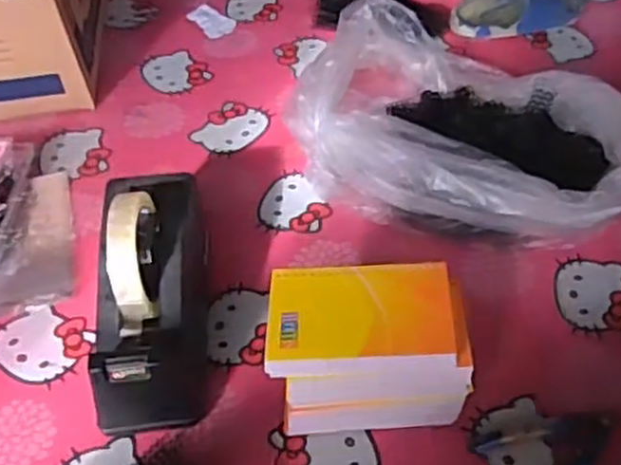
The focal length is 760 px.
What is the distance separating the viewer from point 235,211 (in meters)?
0.786

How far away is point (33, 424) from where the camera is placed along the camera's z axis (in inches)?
25.47

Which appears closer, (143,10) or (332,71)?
(332,71)

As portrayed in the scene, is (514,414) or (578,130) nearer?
(514,414)

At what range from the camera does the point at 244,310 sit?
70.2 centimetres

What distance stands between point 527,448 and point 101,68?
2.220 ft

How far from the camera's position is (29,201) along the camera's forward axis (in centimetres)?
84.5

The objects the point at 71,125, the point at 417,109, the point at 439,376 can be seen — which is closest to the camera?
the point at 439,376

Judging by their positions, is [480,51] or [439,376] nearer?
[439,376]

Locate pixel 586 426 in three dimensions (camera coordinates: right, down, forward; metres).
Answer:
(0.217, 0.153, 0.586)

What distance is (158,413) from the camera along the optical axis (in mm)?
609

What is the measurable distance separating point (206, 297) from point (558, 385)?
314 millimetres

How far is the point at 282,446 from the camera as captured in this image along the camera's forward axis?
0.611m

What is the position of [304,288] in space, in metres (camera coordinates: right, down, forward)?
(-0.003, 0.040, 0.565)

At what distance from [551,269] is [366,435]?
0.782 ft

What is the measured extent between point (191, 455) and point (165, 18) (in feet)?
2.081

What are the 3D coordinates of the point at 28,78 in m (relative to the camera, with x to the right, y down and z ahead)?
(-0.308, -0.171, 0.871)

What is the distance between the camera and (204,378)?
25.38 inches

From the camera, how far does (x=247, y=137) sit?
86.2 centimetres

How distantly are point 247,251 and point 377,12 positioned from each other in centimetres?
29.9

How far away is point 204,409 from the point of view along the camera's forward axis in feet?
2.080

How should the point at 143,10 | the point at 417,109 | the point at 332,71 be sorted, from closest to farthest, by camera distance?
the point at 332,71, the point at 417,109, the point at 143,10

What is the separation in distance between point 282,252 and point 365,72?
27.2 centimetres
